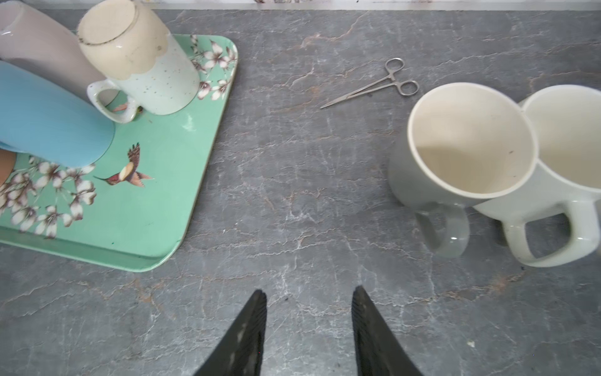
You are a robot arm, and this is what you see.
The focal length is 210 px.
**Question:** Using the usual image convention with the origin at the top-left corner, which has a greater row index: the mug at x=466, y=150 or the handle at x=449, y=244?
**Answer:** The handle.

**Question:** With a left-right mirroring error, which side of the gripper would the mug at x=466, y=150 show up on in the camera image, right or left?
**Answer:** Left.

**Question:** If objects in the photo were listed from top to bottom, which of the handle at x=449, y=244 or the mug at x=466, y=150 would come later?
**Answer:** The handle.

